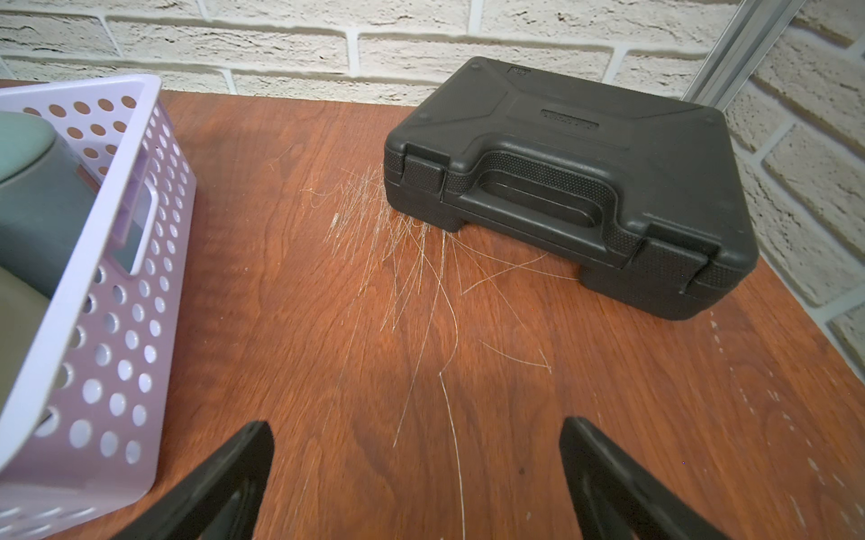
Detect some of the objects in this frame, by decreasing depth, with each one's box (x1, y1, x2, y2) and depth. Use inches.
black plastic tool case: [384, 58, 758, 320], 6.9 in
lilac plastic basket: [0, 75, 196, 539], 4.2 in

